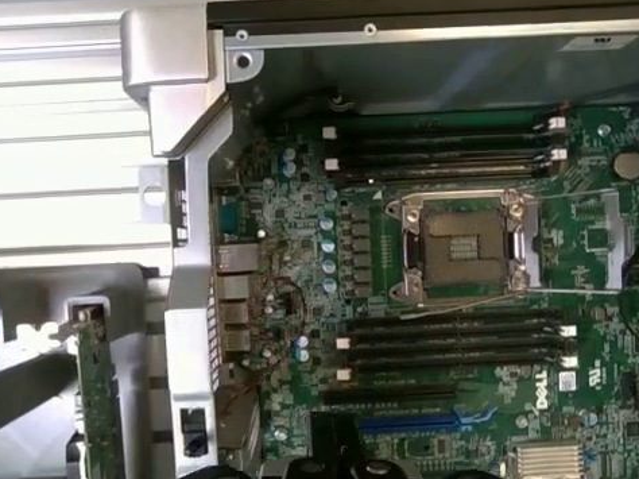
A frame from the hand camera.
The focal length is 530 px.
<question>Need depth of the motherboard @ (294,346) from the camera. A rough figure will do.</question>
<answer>35 centimetres</answer>
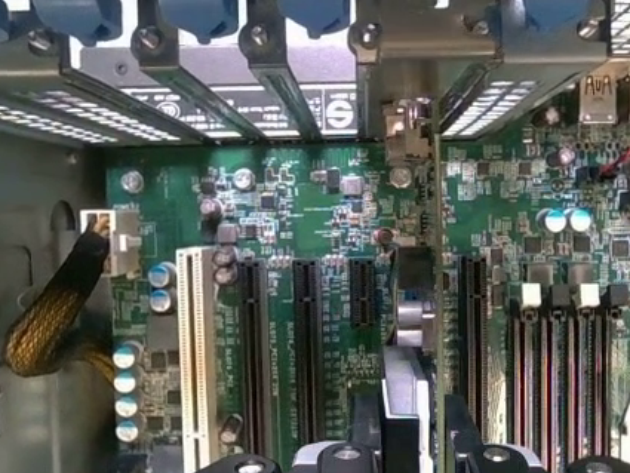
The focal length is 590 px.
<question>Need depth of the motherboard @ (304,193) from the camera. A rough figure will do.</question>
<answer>22 centimetres</answer>
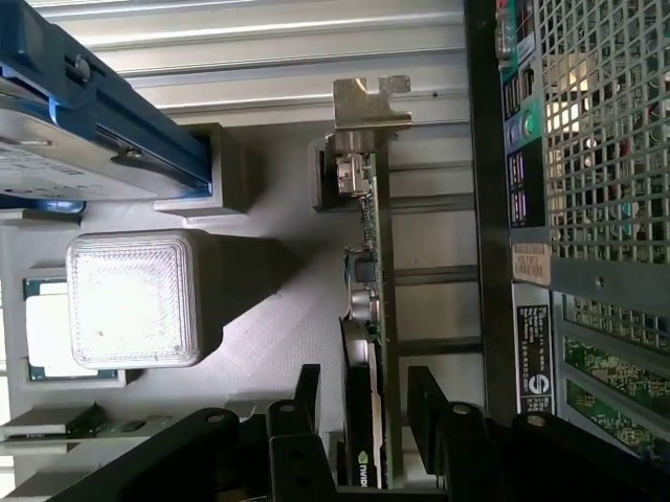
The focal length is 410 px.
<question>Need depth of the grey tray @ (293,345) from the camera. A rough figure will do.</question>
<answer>22 centimetres</answer>
